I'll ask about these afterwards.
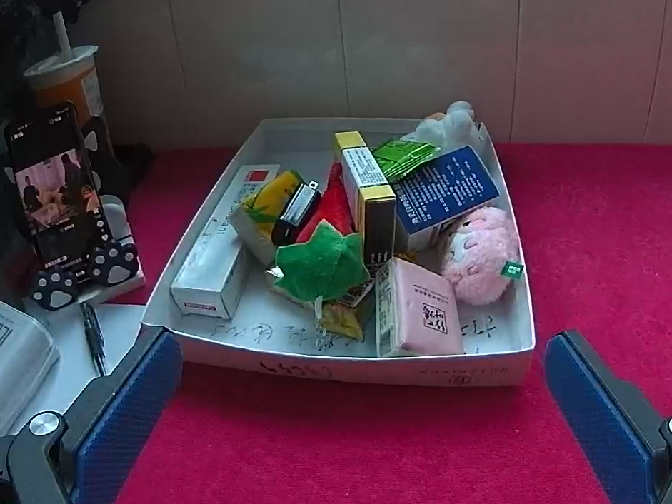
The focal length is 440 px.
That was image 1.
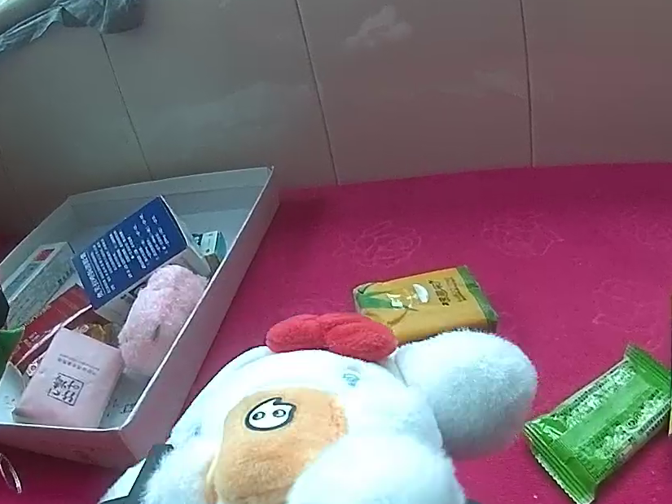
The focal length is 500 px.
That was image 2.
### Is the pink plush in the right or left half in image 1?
Right

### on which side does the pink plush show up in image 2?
Left

